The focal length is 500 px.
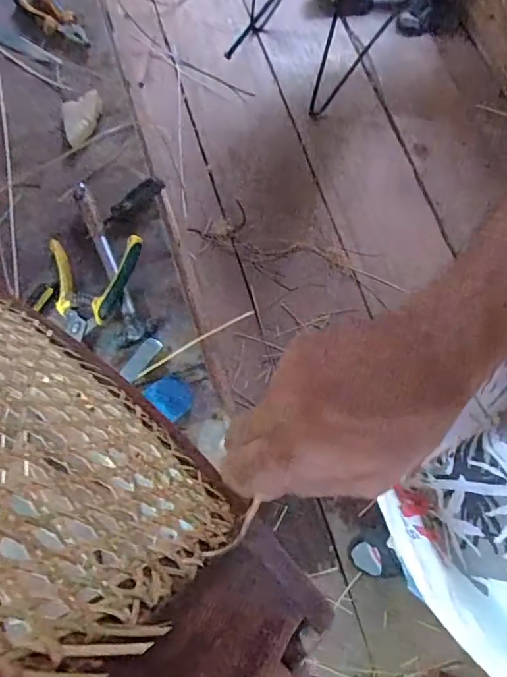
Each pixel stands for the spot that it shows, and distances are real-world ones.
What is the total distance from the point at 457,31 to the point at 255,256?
94.8 cm

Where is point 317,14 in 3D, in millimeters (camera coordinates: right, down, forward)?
(219, -1091, 1711)

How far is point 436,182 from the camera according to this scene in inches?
58.79

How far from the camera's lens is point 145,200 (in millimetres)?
715

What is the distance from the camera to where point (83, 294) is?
67.8cm

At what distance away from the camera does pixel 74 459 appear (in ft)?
0.884

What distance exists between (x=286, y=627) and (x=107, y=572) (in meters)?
0.112

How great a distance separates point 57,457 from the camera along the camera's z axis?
26.3 cm

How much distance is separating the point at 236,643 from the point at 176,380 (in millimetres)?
420

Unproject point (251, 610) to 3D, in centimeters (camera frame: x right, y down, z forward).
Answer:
(-0.1, 14.0, 25.5)

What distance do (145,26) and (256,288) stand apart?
3.201 ft

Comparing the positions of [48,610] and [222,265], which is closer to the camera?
[48,610]

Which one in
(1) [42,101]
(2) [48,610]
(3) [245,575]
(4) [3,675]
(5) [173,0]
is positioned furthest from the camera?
(5) [173,0]

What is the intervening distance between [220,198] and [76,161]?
789 mm

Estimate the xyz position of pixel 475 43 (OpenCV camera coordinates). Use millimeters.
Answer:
(682, -906, 1520)

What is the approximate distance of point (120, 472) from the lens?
28.5cm

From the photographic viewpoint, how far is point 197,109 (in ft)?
5.282

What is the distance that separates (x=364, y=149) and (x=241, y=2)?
77.2 cm

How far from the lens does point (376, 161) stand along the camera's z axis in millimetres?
1497

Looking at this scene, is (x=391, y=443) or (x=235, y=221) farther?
(x=235, y=221)

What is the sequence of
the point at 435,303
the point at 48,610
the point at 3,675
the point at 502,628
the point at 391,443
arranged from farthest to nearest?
the point at 502,628, the point at 435,303, the point at 391,443, the point at 48,610, the point at 3,675

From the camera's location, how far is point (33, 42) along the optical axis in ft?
2.708

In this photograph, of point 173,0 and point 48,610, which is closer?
point 48,610
